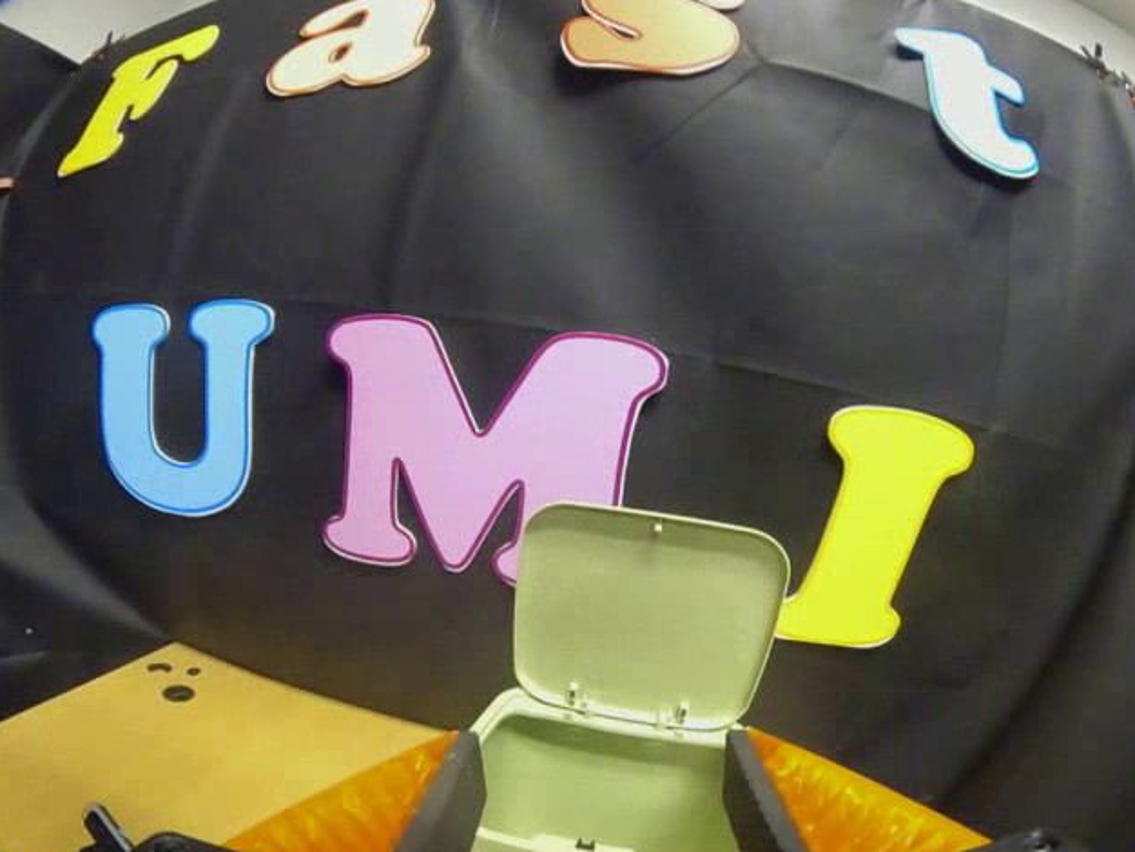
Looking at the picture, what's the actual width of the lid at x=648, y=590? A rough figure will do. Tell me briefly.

Something like 19 cm.

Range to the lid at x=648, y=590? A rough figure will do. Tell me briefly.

Roughly 40 cm from the viewpoint.

